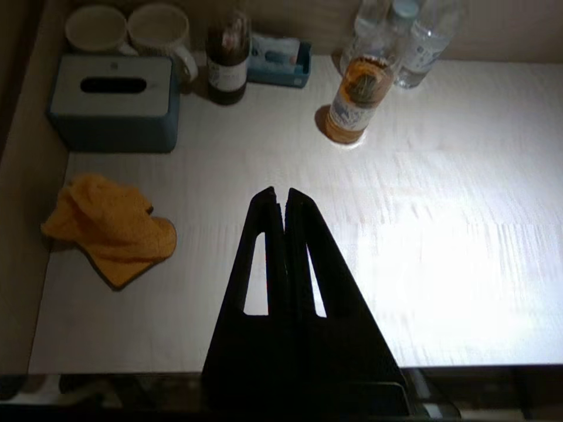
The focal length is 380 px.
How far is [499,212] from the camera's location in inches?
24.31

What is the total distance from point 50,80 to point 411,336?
1.939 ft

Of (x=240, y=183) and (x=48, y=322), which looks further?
(x=240, y=183)

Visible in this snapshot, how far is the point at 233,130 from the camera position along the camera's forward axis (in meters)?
0.606

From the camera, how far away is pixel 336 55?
0.689m

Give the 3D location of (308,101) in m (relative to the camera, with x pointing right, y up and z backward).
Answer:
(0.045, 0.184, -0.648)

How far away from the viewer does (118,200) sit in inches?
17.18

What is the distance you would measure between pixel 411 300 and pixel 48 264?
19.58 inches

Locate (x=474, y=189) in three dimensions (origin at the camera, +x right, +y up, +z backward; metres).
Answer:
(0.303, 0.034, -0.627)

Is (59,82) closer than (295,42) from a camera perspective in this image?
Yes

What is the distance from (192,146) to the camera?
1.911 feet

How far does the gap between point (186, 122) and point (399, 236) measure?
0.371 meters

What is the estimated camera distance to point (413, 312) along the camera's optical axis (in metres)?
0.534

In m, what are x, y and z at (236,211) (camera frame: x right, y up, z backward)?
(-0.065, -0.001, -0.551)

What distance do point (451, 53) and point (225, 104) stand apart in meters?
0.423

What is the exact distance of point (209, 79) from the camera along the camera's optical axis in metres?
0.581

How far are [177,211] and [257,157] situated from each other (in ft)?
0.487

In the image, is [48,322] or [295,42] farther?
[295,42]

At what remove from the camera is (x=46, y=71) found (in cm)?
46.7

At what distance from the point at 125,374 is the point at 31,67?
1.283 feet

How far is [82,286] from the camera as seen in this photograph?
1.581 feet
